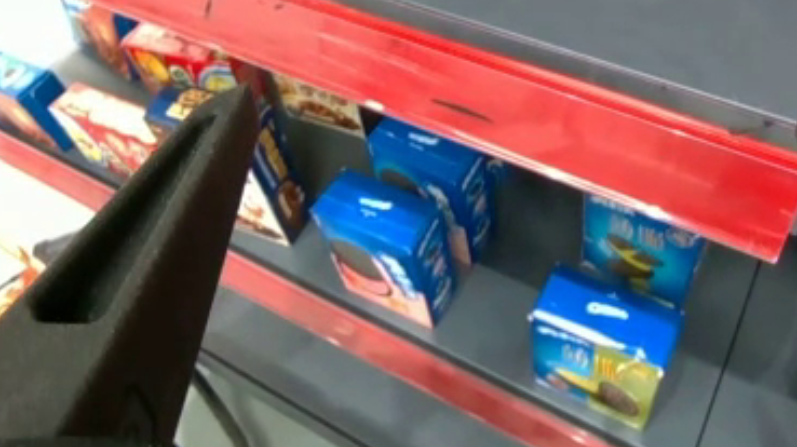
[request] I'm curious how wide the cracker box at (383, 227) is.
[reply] I'd put it at 13.9 cm.
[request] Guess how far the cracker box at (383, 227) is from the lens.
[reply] Approximately 56.7 cm.
